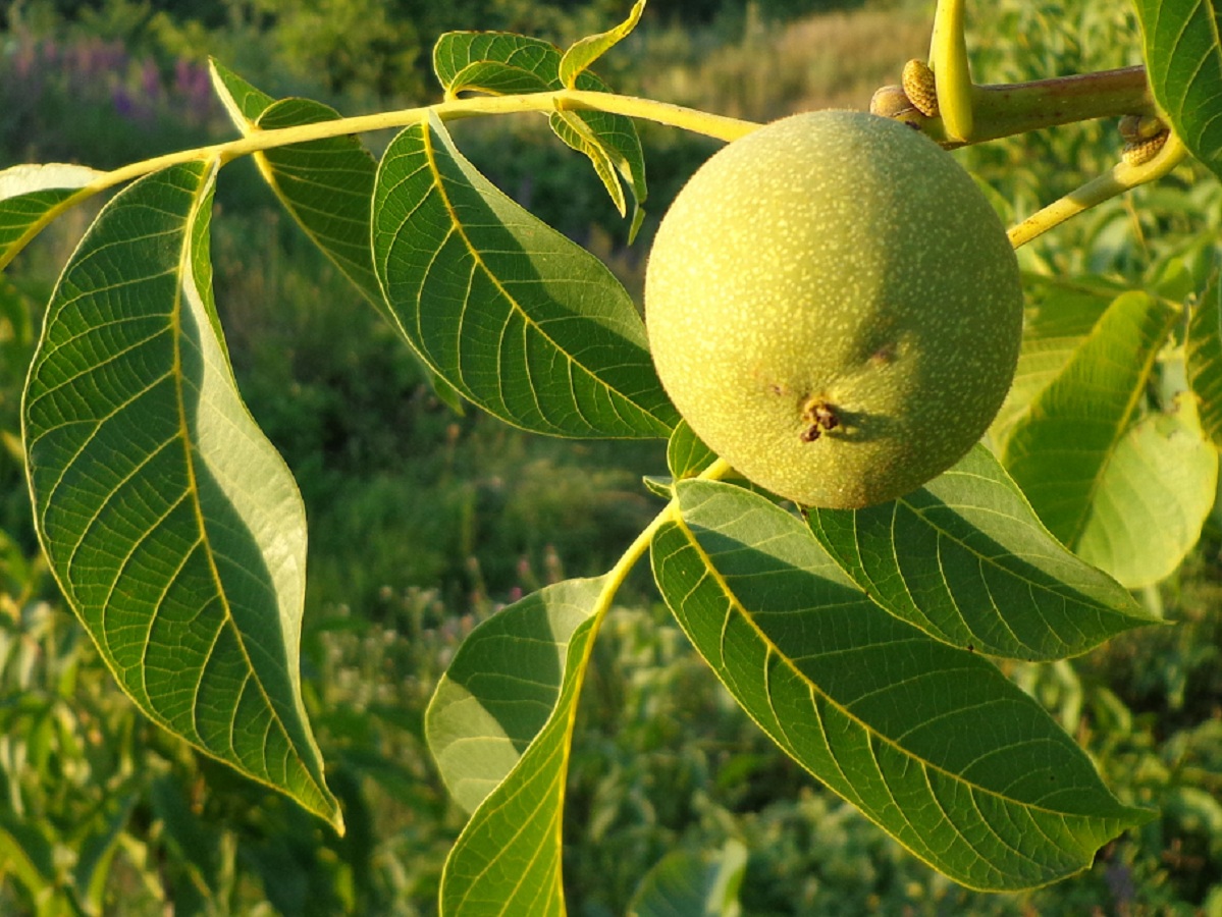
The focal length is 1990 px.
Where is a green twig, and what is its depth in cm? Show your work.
Pixel: (1100, 191)
Endpoints: (1009, 238), (1184, 148)
Apparent size = √((1184 − 1009)² + (238 − 148)²) = 197 px
Actual size ≈ 2.6 cm
Depth = focal length × actual size ÷ apparent size = 1990 × 2.6 ÷ 197 = 26.3 cm
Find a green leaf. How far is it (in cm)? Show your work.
Pixel: (170, 488)
Endpoints: (106, 205), (244, 771)
Apparent size = √((244 − 106)² + (771 − 205)²) = 583 px
Actual size ≈ 7.8 cm
Depth = focal length × actual size ÷ apparent size = 1990 × 7.8 ÷ 583 = 26.6 cm
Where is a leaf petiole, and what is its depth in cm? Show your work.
Pixel: (443, 114)
Endpoints: (82, 192), (756, 123)
Apparent size = √((756 − 82)² + (192 − 123)²) = 678 px
Actual size ≈ 9.6 cm
Depth = focal length × actual size ÷ apparent size = 1990 × 9.6 ÷ 678 = 28.2 cm
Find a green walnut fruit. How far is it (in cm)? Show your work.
Pixel: (836, 309)
Endpoints: (785, 118), (888, 499)
Apparent size = √((888 − 785)² + (499 − 118)²) = 395 px
Actual size ≈ 4.7 cm
Depth = focal length × actual size ÷ apparent size = 1990 × 4.7 ÷ 395 = 23.7 cm
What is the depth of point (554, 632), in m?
0.294
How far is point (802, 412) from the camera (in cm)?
24.0
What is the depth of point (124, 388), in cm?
27.3
